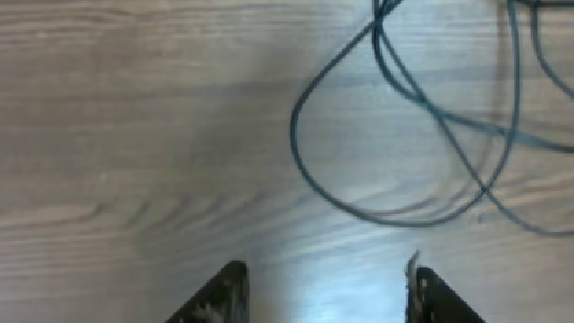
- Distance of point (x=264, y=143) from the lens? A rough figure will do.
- 37 cm
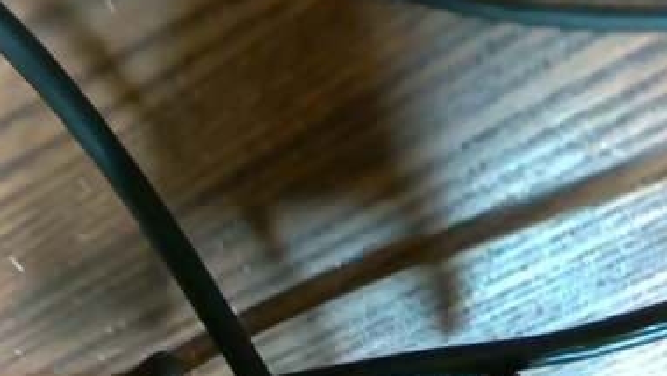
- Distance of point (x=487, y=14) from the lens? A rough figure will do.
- 8 cm
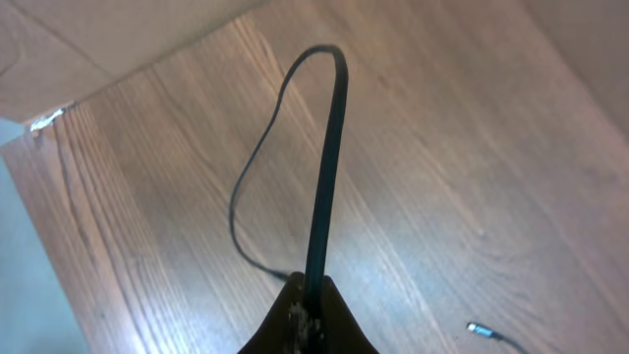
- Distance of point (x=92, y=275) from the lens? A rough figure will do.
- 44 cm
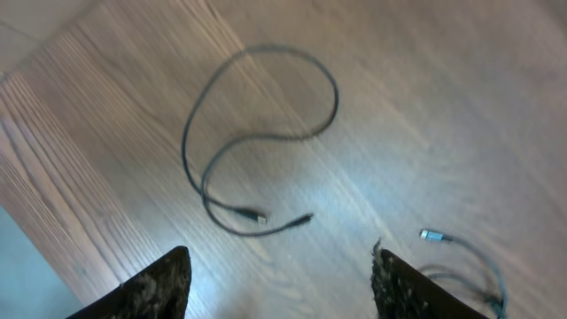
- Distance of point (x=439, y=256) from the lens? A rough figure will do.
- 42 cm
